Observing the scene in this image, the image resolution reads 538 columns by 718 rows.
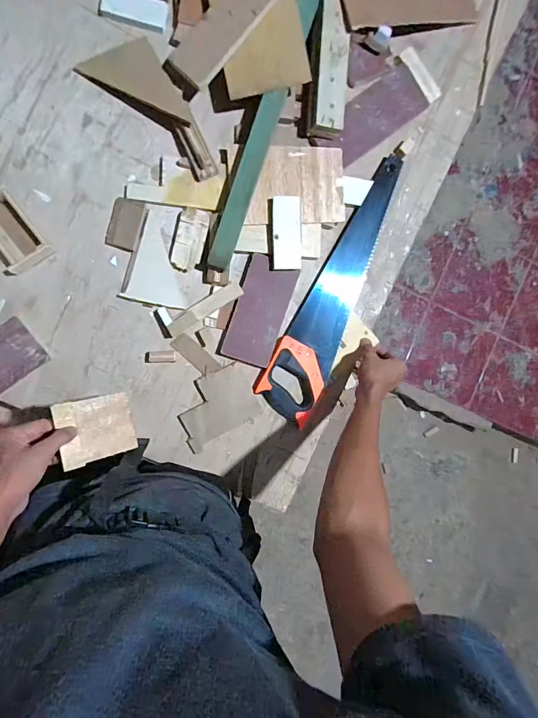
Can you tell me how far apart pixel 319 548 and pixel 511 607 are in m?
1.82

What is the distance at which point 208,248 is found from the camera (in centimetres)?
66.6

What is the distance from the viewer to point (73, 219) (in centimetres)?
65.0

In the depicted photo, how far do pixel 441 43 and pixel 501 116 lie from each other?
890 millimetres

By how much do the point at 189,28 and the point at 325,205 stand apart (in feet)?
1.16

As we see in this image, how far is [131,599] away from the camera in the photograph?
0.936 feet

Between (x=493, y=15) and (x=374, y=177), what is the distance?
1.272 feet

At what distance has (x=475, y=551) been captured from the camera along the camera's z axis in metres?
1.62

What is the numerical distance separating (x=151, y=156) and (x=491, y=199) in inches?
51.36

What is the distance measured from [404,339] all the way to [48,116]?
1.18 meters

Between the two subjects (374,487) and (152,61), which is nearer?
(374,487)

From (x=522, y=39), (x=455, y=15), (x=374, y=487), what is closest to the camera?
(x=374, y=487)

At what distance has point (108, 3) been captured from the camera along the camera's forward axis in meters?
0.63

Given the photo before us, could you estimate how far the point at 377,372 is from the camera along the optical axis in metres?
0.63

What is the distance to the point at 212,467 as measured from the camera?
2.342 ft

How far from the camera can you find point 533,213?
57.23 inches

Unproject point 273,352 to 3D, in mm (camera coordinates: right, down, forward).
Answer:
(8, -12, 700)

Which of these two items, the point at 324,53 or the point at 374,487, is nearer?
the point at 374,487

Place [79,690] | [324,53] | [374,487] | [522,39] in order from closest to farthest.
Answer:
[79,690], [374,487], [324,53], [522,39]

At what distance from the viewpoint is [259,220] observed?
0.67m

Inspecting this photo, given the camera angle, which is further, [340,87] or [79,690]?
[340,87]

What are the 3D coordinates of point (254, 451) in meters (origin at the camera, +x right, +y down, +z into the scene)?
(-0.028, 0.179, 0.729)

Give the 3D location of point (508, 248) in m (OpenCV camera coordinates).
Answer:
(0.909, -0.419, 1.439)
